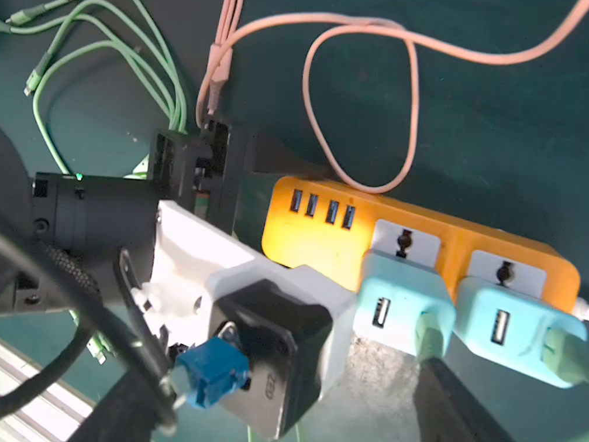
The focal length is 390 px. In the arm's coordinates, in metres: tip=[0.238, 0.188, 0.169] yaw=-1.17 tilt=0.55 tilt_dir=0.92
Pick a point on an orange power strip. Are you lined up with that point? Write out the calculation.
Orange power strip: pixel (328, 222)
Where the gripper would land: (353, 255)
Error right in the image ≈ -0.007 m
Error up in the image ≈ 0.025 m
Image right, in the arm's axes = (cos(yaw), sin(yaw)) = (cos(-1.17), sin(-1.17)) = (0.390, -0.921)
Image up, in the arm's axes = (-sin(yaw), cos(yaw)) = (0.921, 0.390)
Move = error right * image right + error up * image up = -0.007 * (0.390, -0.921) + 0.025 * (0.921, 0.390) = (0.020, 0.016) m
Goal = tip + move = (0.238, 0.188) + (0.020, 0.016) = (0.258, 0.204) m
Distance to move = sqrt(0.020^2 + 0.016^2) = 0.026 m
Lined up (within 0.02 m)? 0.026 >= 0.02, so no
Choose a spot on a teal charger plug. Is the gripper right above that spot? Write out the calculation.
Teal charger plug: pixel (503, 326)
Where the gripper would land: (353, 255)
Error right in the image ≈ 0.070 m
Error up in the image ≈ -0.011 m
Image right, in the arm's axes = (cos(yaw), sin(yaw)) = (cos(-1.17), sin(-1.17)) = (0.390, -0.921)
Image up, in the arm's axes = (-sin(yaw), cos(yaw)) = (0.921, 0.390)
Move = error right * image right + error up * image up = 0.070 * (0.390, -0.921) + (-0.011) * (0.921, 0.390) = (0.017, -0.069) m
Goal = tip + move = (0.238, 0.188) + (0.017, -0.069) = (0.255, 0.119) m
Distance to move = sqrt(0.017^2 + (-0.069)^2) = 0.071 m
Lined up (within 0.02 m)? 0.071 >= 0.02, so no
